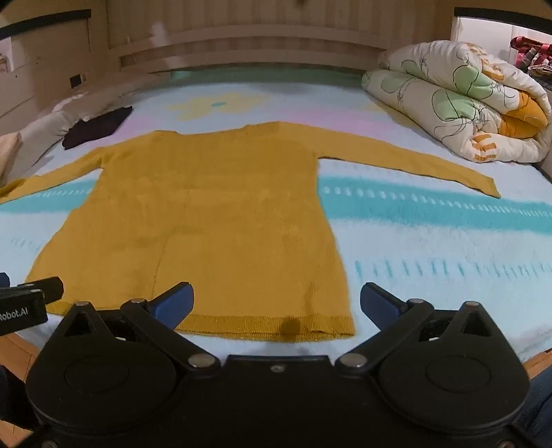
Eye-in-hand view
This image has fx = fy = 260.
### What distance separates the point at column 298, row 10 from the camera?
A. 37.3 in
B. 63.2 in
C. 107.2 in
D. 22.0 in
A.

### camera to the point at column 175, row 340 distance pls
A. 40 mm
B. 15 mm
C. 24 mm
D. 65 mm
D.

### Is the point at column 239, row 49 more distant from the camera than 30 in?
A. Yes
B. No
A.

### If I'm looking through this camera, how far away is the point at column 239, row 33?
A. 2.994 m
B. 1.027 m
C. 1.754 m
B.

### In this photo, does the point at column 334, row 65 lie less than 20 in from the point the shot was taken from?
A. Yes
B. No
B.

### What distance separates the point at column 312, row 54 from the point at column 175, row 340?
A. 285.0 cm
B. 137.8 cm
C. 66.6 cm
B.

